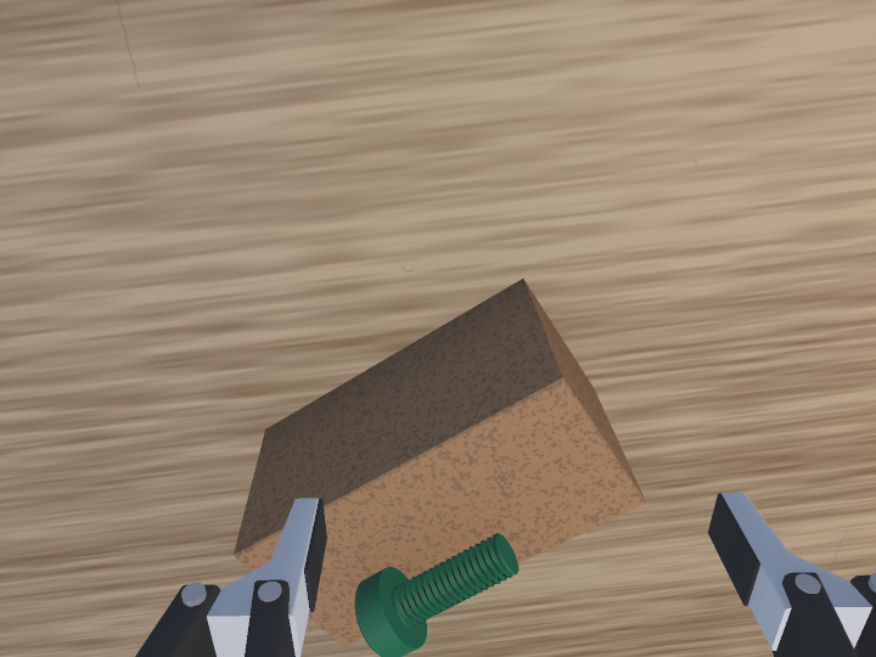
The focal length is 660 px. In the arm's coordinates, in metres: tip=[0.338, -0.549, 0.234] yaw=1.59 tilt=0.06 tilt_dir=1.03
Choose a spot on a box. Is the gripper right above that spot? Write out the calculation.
Box: pixel (443, 455)
Spot straight below the gripper: (464, 272)
Error right in the picture ≈ -0.015 m
Error up in the picture ≈ -0.033 m
Picture right, in the arm's axes = (cos(yaw), sin(yaw)) = (cos(1.59), sin(1.59)) = (-0.019, 1.000)
Picture up, in the arm's axes = (-sin(yaw), cos(yaw)) = (-1.000, -0.019)
Move = error right · picture right + error up · picture up = -0.015 · (-0.019, 1.000) + (-0.033) · (-1.000, -0.019) = (0.033, -0.014) m
New position = tip + move = (0.338, -0.549) + (0.033, -0.014) = (0.371, -0.563) m
Distance to move = √(0.033² + (-0.014)²) = 0.036 m
Lined up (within 0.02 m)? 0.036 ≥ 0.02, so no
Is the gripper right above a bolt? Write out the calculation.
Bolt: pixel (426, 595)
Spot straight below the gripper: (464, 272)
Error right in the picture ≈ -0.022 m
Error up in the picture ≈ -0.080 m
Picture right, in the arm's axes = (cos(yaw), sin(yaw)) = (cos(1.59), sin(1.59)) = (-0.019, 1.000)
Picture up, in the arm's axes = (-sin(yaw), cos(yaw)) = (-1.000, -0.019)
Move = error right · picture right + error up · picture up = -0.022 · (-0.019, 1.000) + (-0.080) · (-1.000, -0.019) = (0.080, -0.020) m
New position = tip + move = (0.338, -0.549) + (0.080, -0.020) = (0.418, -0.569) m
Distance to move = √(0.080² + (-0.020)²) = 0.082 m
Lined up (within 0.02 m)? 0.082 ≥ 0.02, so no
